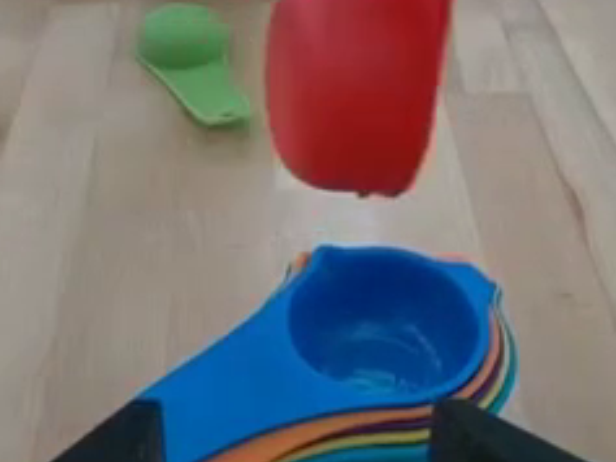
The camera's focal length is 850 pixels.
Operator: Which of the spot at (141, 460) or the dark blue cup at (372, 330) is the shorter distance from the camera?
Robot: the spot at (141, 460)
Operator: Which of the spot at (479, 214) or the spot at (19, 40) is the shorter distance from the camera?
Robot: the spot at (479, 214)
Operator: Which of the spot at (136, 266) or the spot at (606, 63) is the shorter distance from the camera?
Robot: the spot at (136, 266)
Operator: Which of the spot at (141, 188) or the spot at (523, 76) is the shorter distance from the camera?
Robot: the spot at (141, 188)
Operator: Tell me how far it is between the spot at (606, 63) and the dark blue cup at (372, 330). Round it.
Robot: approximately 29 centimetres
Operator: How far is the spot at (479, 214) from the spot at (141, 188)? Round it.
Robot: approximately 16 centimetres
